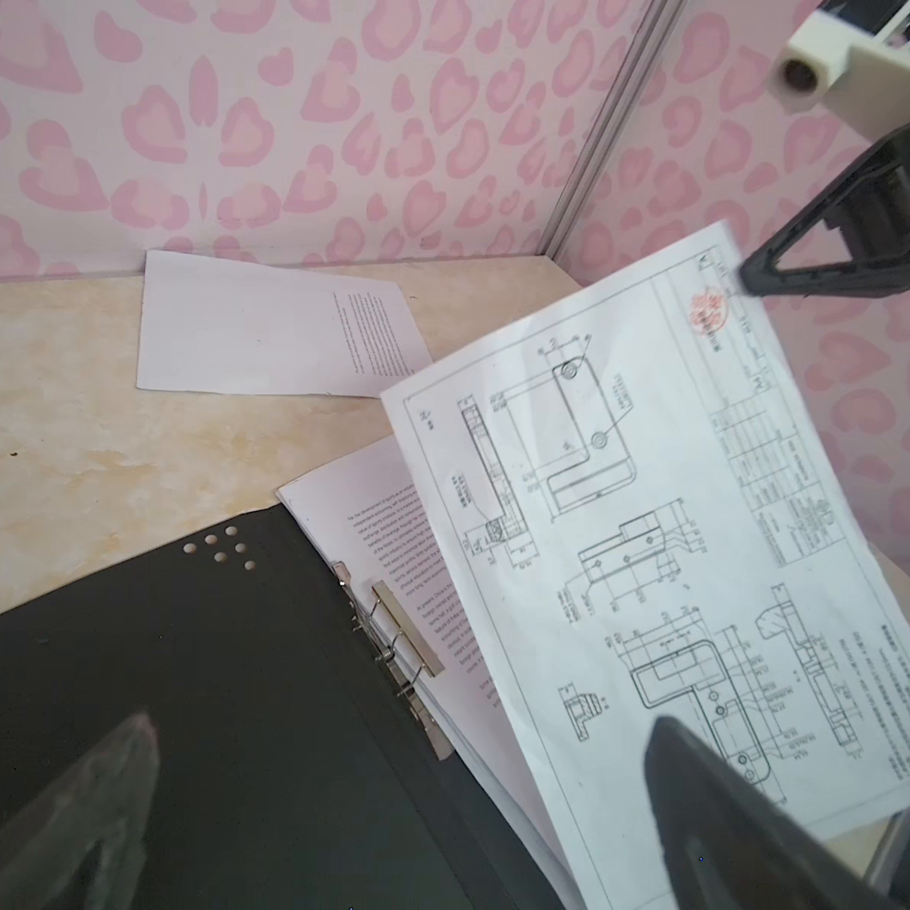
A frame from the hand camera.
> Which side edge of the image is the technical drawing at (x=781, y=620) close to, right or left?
right
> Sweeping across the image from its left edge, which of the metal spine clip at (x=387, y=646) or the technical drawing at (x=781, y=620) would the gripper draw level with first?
the metal spine clip
